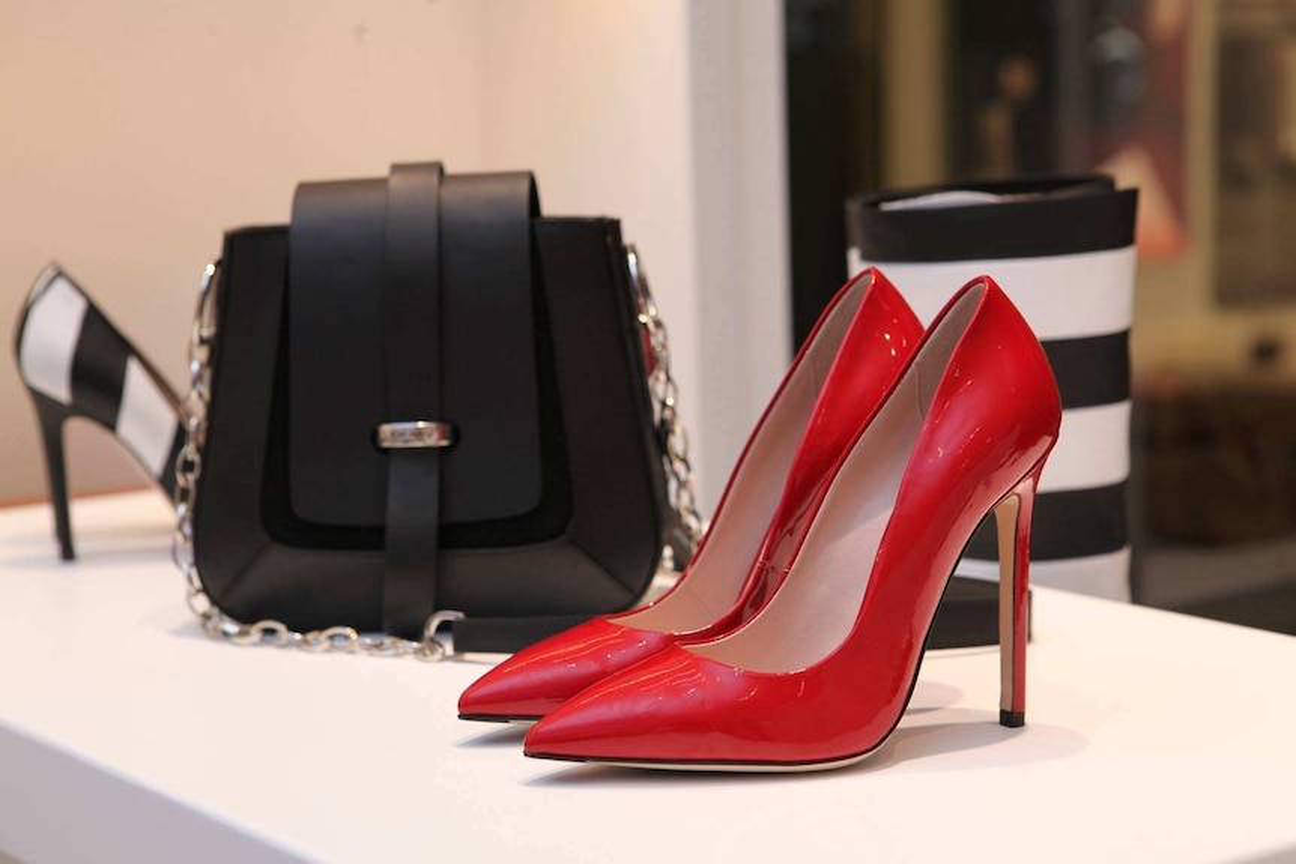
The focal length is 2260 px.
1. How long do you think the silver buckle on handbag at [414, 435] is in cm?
3.9 centimetres
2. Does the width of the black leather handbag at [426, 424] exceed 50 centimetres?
no
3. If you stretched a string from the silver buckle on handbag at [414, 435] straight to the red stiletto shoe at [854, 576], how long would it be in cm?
25.3 centimetres
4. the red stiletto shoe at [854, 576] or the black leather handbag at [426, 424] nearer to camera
the red stiletto shoe
